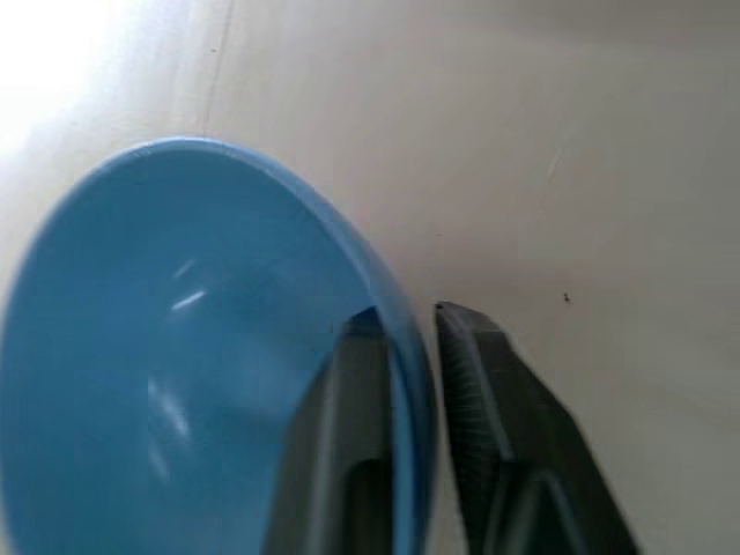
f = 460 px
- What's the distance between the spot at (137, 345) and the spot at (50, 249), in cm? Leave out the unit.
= 4.0
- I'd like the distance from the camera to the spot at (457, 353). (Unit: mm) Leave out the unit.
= 78
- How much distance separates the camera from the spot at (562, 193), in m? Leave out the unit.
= 0.110
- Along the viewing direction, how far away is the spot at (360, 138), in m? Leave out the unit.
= 0.148
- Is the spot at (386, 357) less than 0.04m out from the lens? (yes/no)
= No.
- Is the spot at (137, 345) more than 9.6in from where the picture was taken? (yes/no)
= No.
